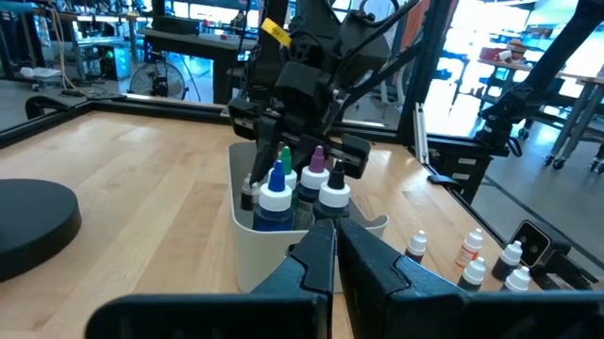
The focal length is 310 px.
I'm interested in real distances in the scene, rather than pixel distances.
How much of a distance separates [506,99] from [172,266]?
837mm

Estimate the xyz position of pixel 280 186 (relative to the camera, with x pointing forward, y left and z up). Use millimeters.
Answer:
(252, 20, -12)

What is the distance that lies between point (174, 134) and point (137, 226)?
1.045 ft

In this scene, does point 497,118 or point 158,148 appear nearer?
point 158,148

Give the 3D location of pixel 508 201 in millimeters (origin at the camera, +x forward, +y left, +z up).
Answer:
(2632, -1769, -254)

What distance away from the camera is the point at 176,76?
310.7 centimetres

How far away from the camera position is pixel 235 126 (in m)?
0.41

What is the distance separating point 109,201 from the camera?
0.38m

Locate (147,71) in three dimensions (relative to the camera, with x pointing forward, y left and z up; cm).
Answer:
(307.4, 158.8, 103.2)

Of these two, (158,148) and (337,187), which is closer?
(337,187)

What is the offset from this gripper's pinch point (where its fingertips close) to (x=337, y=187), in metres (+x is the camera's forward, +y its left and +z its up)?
(0.150, -0.018, 0.006)

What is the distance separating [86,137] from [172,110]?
7.71 inches

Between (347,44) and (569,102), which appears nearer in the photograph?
(347,44)

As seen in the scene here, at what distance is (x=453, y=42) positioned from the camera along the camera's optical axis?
12.391 ft

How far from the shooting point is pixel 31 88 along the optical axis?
3378 mm

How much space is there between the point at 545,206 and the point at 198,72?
11.506 feet

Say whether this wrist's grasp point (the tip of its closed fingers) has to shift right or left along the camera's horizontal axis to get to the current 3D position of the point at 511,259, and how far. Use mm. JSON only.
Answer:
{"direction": "right", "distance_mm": 212}

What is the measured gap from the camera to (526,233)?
0.36 metres

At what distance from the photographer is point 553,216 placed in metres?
2.46

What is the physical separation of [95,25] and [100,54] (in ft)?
1.18

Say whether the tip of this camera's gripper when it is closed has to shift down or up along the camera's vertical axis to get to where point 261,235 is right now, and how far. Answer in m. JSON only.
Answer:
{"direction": "down", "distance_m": 0.028}

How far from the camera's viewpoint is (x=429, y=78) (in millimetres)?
685

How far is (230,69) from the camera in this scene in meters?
1.06

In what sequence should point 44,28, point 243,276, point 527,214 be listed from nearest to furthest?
point 243,276 → point 527,214 → point 44,28

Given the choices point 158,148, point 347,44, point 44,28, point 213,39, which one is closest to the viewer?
point 347,44

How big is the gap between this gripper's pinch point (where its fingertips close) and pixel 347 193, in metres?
0.15

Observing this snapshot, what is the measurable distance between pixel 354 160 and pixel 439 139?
0.54 m
